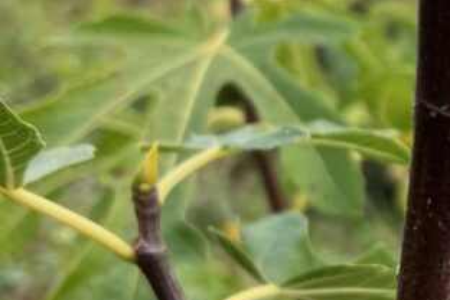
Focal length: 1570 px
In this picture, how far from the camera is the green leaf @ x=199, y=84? roughly 435 mm
